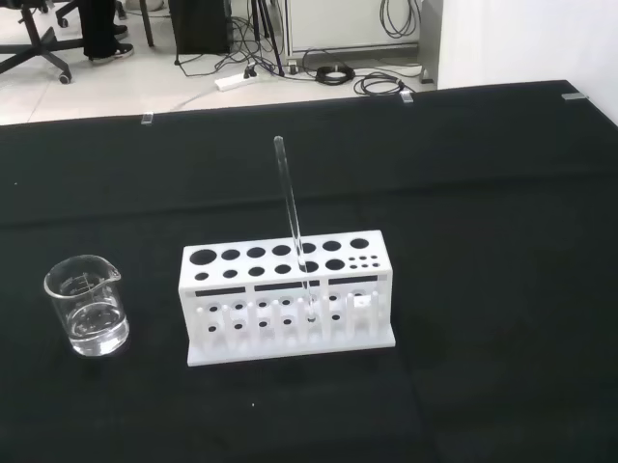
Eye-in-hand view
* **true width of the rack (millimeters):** 130
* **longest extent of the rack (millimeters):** 227
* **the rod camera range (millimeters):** 586
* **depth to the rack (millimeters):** 644
